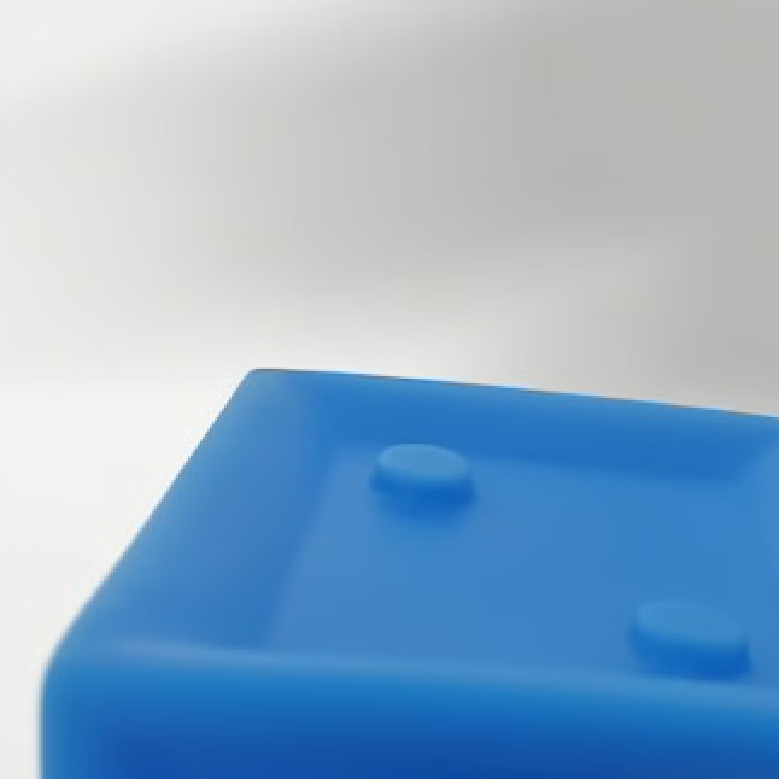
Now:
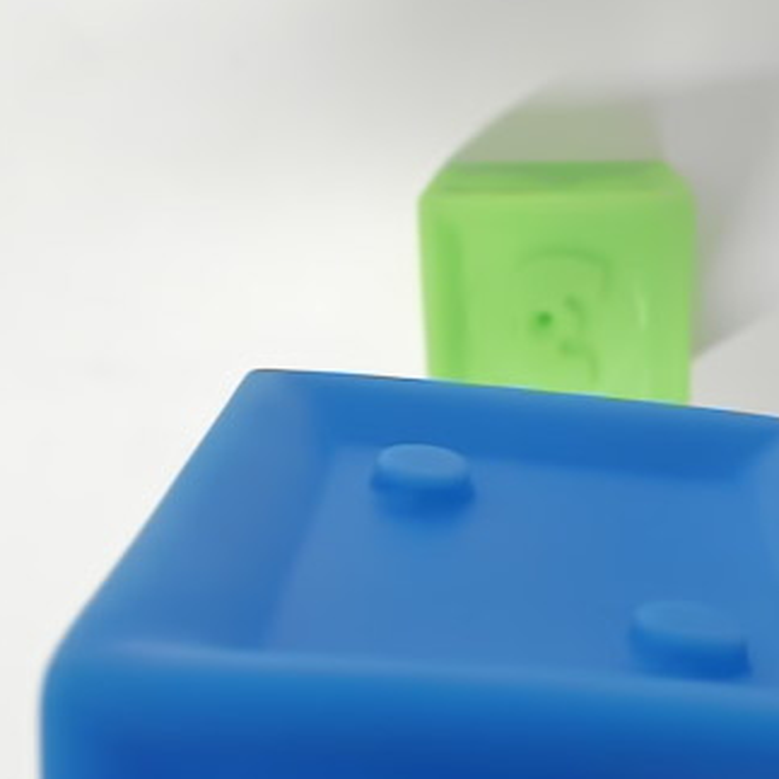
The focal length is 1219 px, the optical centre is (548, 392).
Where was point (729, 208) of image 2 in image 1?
out of view
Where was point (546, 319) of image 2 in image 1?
out of view
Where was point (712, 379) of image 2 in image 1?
out of view
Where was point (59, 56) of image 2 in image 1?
out of view
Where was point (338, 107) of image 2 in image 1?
out of view
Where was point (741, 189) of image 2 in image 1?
out of view
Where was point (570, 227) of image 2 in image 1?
out of view
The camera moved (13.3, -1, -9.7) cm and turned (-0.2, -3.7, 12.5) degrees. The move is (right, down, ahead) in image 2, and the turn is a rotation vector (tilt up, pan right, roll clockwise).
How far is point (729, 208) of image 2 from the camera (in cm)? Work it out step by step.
Same point in image 1: out of view, so can't triangulate
Depth by eye ≈ 28.9 cm
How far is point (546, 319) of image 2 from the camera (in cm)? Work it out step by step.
Same point in image 1: out of view, so can't triangulate
Depth by eye ≈ 24.5 cm
